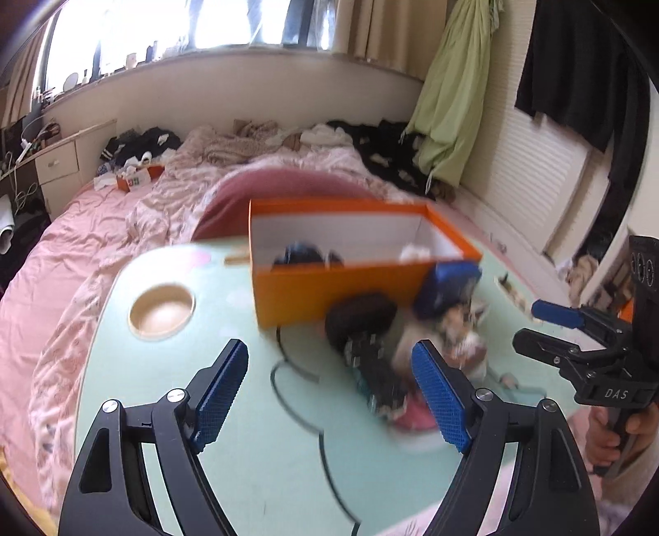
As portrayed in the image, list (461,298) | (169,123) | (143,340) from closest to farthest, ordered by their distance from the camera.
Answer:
(143,340)
(461,298)
(169,123)

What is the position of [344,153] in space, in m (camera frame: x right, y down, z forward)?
(0.051, -0.423, 0.795)

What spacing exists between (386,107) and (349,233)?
1.288 m

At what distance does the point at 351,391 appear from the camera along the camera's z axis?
0.185 m

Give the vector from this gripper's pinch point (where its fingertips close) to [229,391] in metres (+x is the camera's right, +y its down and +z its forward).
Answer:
(-0.038, 0.008, -0.046)

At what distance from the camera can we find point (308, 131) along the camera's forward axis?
1.075m

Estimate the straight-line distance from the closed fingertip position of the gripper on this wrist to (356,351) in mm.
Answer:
62

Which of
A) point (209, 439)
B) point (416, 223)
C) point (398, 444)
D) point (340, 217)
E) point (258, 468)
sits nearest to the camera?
point (209, 439)

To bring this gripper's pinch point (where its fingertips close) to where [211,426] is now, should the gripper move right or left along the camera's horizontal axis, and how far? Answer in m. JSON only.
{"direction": "left", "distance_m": 0.038}

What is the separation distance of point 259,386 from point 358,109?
1.438 meters

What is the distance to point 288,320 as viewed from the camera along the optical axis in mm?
223

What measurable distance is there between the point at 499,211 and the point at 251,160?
3.423ft

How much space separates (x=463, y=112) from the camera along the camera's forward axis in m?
0.761

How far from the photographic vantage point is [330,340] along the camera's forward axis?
0.683ft

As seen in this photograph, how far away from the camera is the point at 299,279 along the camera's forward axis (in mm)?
190

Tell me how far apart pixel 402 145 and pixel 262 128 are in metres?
0.703

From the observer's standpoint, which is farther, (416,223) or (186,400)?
(416,223)

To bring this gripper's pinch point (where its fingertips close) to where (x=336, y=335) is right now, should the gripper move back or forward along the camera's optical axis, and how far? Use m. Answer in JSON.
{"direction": "forward", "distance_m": 0.065}

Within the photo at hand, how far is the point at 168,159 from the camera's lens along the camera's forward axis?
0.853m

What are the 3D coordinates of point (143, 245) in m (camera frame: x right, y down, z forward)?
(-0.431, -0.073, 0.475)

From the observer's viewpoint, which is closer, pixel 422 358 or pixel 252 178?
pixel 422 358

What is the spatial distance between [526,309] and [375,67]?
1.387 m

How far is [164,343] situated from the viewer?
190mm

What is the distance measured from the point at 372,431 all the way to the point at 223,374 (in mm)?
129

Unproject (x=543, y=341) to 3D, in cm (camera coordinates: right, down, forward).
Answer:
(14.4, 4.3, 12.2)

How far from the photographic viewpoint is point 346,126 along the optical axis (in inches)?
45.97
